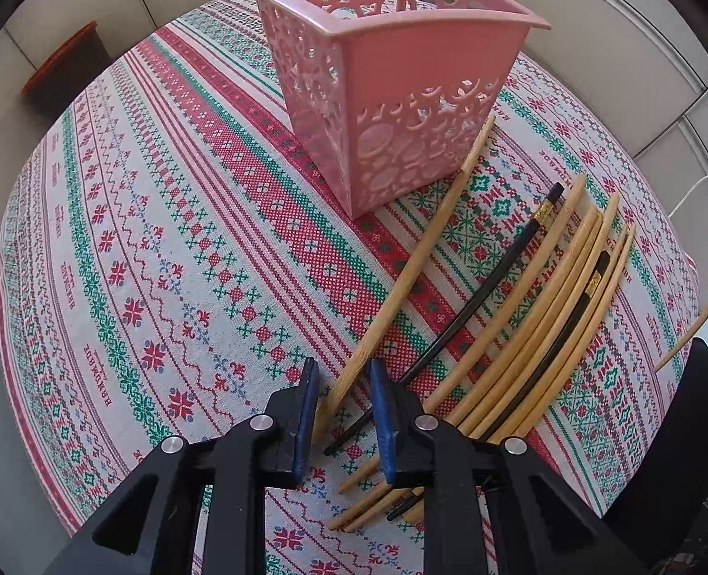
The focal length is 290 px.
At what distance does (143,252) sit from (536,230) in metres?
0.22

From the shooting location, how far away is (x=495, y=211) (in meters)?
0.14

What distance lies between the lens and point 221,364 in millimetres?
121

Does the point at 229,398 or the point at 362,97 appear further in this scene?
the point at 229,398

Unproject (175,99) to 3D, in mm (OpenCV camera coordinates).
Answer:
(-137, -148, 162)

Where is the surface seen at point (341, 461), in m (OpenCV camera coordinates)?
(-0.005, 0.077, 0.113)

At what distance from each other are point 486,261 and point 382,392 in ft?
0.28

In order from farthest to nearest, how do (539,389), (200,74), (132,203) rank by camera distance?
(200,74)
(132,203)
(539,389)

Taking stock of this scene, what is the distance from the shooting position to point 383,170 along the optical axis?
4.21 inches

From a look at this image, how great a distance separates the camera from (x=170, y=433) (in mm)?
111

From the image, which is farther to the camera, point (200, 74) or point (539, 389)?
point (200, 74)

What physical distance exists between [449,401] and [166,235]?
0.547 feet

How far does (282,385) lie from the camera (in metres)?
0.12

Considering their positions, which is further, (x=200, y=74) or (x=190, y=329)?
(x=200, y=74)

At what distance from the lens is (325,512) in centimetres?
10.6

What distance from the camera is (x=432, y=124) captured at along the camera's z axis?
0.09m

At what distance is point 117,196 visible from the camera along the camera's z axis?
0.14m

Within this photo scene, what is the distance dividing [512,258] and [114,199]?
0.24 m

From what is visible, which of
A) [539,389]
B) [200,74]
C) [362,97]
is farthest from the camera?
[200,74]

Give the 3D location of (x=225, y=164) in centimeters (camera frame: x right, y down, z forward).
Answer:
(-7.2, -7.1, 14.5)

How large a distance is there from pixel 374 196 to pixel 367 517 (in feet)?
0.48

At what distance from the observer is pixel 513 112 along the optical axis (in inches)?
6.32

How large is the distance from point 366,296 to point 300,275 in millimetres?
31
